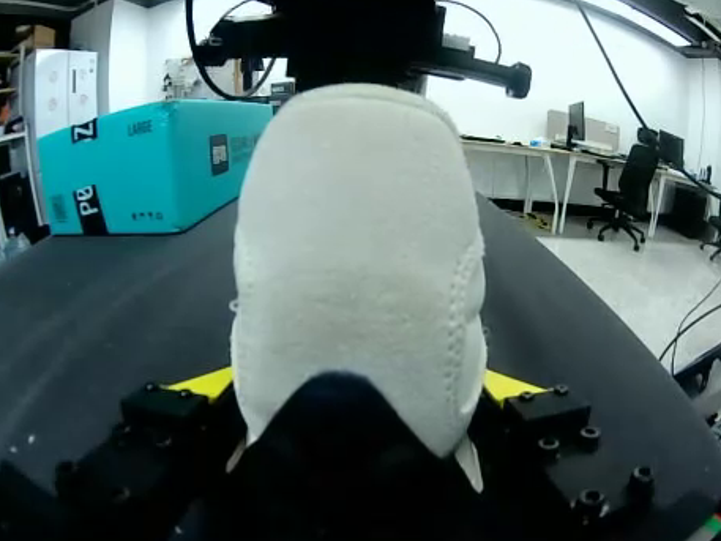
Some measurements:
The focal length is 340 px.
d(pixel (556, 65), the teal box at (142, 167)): 3.65 m
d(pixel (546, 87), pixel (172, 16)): 4.09 m
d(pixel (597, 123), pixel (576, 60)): 0.71 m
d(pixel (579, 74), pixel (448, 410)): 3.87 m
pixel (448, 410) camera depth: 0.06 m
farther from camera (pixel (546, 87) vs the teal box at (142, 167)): pixel (546, 87)
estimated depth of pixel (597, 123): 2.59 m
